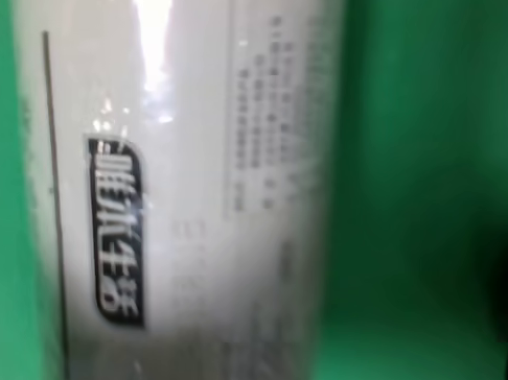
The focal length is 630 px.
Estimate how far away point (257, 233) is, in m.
0.117
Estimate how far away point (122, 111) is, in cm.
10.6
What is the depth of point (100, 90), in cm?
10.6
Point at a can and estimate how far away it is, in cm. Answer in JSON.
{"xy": [184, 204], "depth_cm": 11.1}
